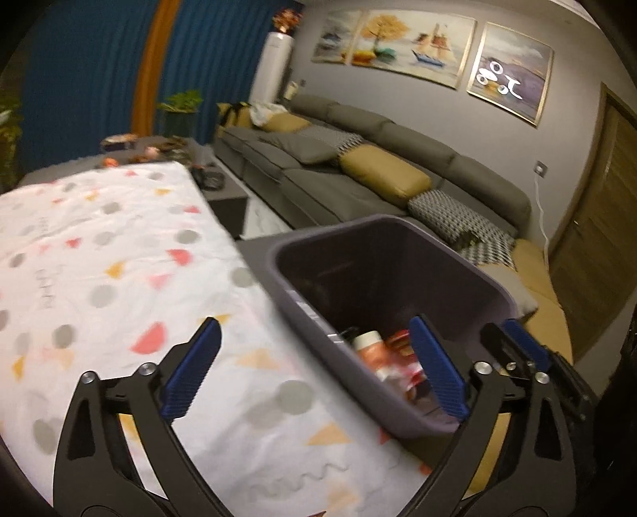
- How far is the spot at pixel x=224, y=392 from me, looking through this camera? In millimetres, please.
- ~148 millimetres
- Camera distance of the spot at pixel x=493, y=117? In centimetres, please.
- ~120.6 centimetres
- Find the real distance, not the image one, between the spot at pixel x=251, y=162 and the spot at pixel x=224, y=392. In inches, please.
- ~71.9 inches
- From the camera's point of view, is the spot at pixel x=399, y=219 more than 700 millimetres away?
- no
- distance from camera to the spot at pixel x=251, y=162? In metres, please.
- ~1.732 metres
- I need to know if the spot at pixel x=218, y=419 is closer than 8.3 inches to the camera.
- yes
